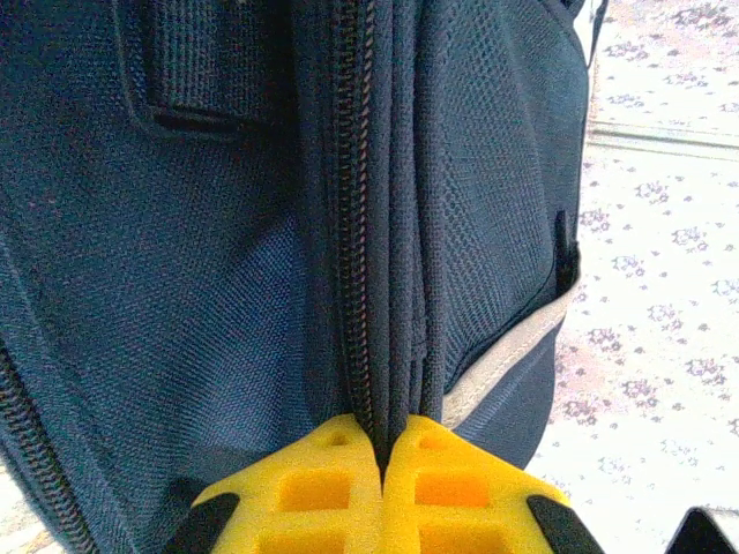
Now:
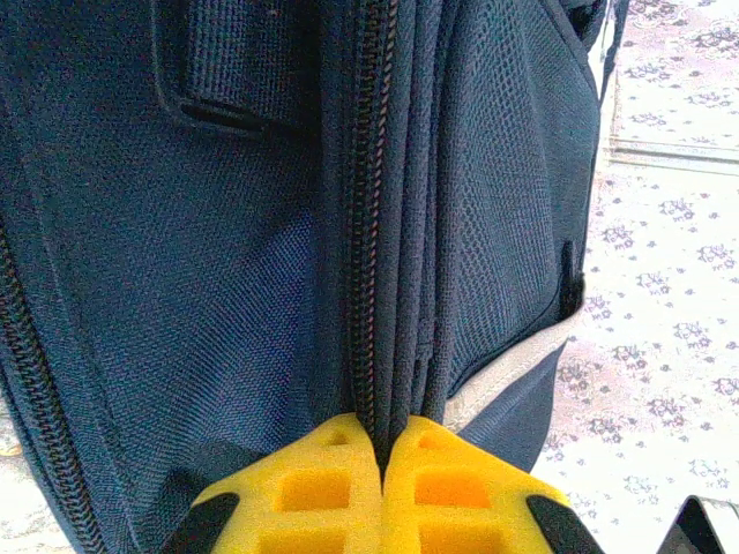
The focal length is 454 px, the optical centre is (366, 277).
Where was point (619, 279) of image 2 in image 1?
[595, 263]
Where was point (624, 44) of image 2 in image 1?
[605, 19]
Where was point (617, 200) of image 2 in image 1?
[594, 183]
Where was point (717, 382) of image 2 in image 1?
[689, 363]
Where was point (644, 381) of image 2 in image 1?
[619, 363]
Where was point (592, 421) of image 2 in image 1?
[568, 404]
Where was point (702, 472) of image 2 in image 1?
[673, 451]
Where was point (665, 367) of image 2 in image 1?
[639, 349]
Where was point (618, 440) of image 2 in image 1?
[593, 422]
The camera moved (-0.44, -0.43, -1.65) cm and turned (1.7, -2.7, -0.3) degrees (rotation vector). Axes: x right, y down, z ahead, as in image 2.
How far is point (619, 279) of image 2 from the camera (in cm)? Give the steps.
Same point in image 1: (595, 263)
Lens distortion: small
Corrected for the turn = (595, 263) rotated by (-1.7, 2.7, 0.3) degrees = (622, 278)
Parallax in x = 622 - 619 = 3 px, too small to triangulate
Depth by eye ≈ 69.2 cm
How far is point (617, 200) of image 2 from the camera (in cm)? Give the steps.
Same point in image 1: (594, 183)
Lens distortion: small
Corrected for the turn = (594, 183) rotated by (-1.7, 2.7, 0.3) degrees = (621, 196)
Parallax in x = 621 - 617 = 4 px, too small to triangulate
Depth by eye ≈ 71.2 cm
